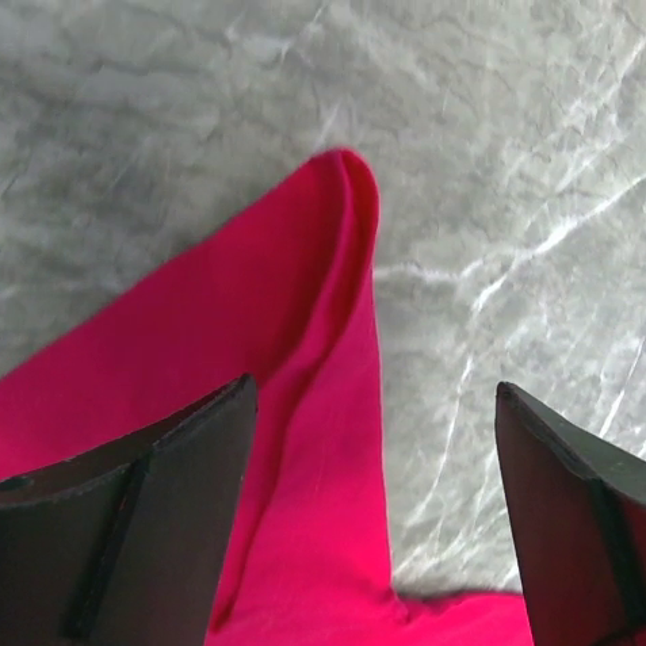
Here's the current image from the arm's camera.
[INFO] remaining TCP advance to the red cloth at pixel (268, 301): 0.028 meters.
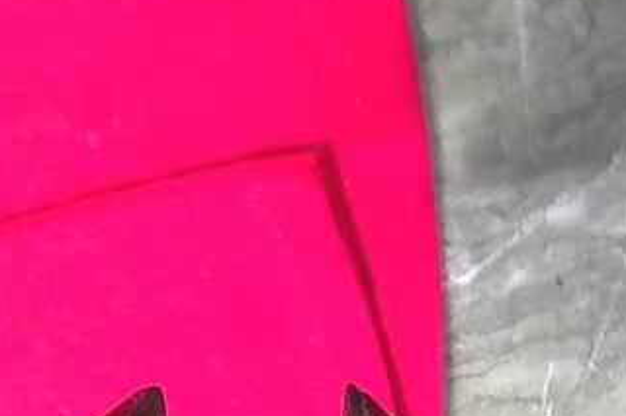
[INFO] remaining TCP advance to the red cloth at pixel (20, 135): 0.080 meters.
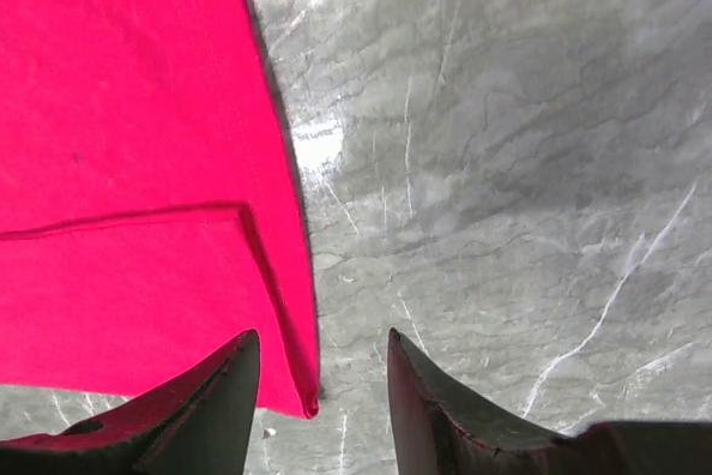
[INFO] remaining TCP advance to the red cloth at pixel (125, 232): 0.071 meters.
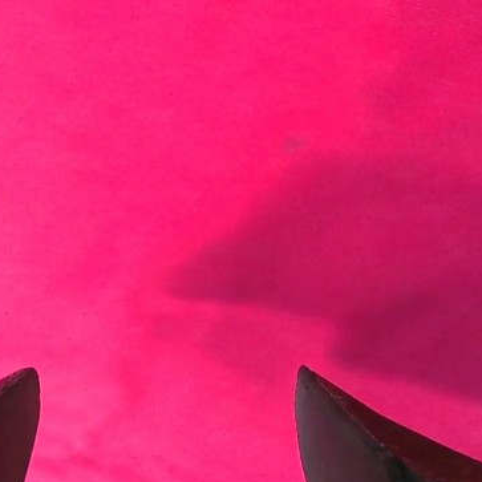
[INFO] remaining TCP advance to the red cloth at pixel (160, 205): 0.048 meters.
